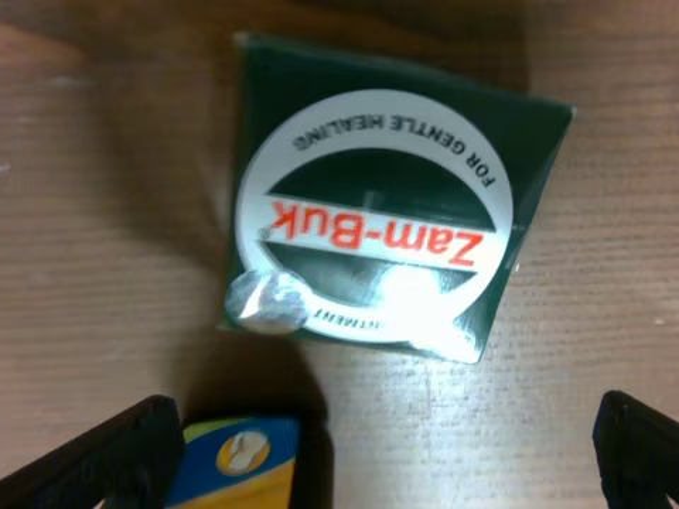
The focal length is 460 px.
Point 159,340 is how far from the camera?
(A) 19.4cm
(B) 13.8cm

(B) 13.8cm

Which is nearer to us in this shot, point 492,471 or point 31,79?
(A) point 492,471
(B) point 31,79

(B) point 31,79

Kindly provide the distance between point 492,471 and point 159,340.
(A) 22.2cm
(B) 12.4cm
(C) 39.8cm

(B) 12.4cm

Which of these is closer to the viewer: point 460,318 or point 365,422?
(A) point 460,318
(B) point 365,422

(A) point 460,318

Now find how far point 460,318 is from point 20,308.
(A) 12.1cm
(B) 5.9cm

(A) 12.1cm

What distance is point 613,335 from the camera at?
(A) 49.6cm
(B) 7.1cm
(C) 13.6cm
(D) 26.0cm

(C) 13.6cm

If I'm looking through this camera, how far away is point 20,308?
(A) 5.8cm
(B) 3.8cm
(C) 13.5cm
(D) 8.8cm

(C) 13.5cm

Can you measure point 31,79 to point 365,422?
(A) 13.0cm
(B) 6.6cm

(A) 13.0cm

